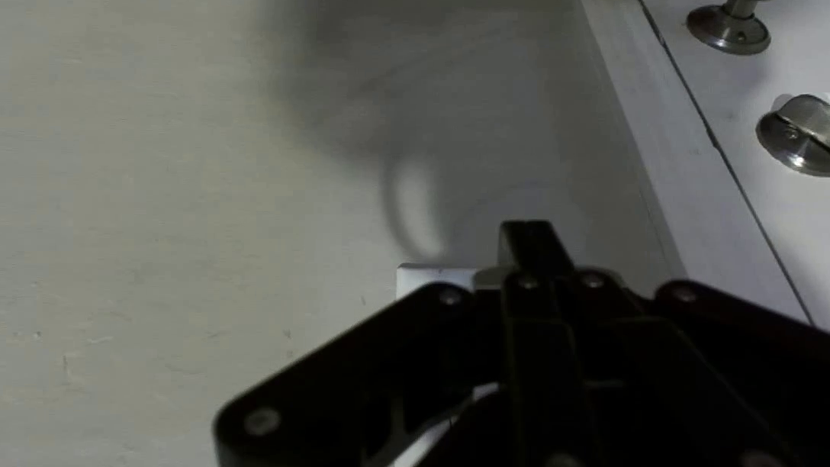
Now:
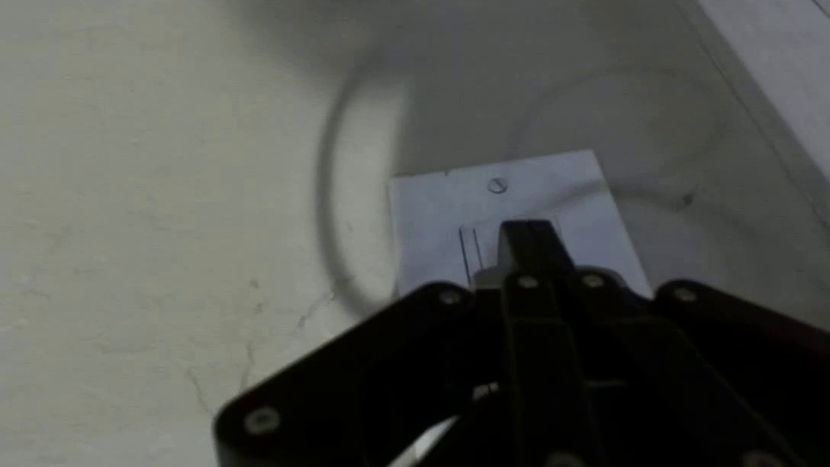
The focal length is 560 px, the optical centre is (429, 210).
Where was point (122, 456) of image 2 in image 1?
[183, 451]
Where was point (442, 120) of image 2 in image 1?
[441, 224]
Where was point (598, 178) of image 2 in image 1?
hidden
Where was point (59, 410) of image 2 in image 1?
[136, 410]
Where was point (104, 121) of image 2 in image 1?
[176, 180]
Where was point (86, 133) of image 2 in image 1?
[162, 188]
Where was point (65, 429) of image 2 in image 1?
[141, 425]
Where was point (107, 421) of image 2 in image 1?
[173, 424]
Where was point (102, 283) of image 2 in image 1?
[172, 316]
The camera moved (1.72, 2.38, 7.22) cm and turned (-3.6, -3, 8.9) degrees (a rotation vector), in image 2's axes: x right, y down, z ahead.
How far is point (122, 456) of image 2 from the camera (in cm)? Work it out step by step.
In image 1: (183, 451)
Lens distortion: small
Corrected for the turn = (183, 451) rotated by (3.6, 3, -8.9) degrees = (258, 437)
Disparity in x = 258 − 122 = 136 px
Pixels from centre = 258 − 429 = -171 px
Depth = (focal length × move right − pixels from centre × move ahead) ÷ disparity = (560 × 1.72 − (-171) × 7.22) ÷ 136 = (963.2 − (-1234.62)) ÷ 136 = 2197.82 ÷ 136 = 16.2 cm
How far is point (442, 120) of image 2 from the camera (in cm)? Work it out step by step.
In image 1: (441, 224)
Lens distortion: small
Corrected for the turn = (441, 224) rotated by (3.6, 3, -8.9) degrees = (470, 185)
Disparity in y = 185 − 120 = 65 px
Pixels from centre = 185 − 210 = -25 px
Depth = (focal length × move down − pixels from centre × move ahead) ÷ disparity = (560 × 2.38 − (-25) × 7.22) ÷ 65 = (1332.8 − (-180.5)) ÷ 65 = 1513.3 ÷ 65 = 23.3 cm
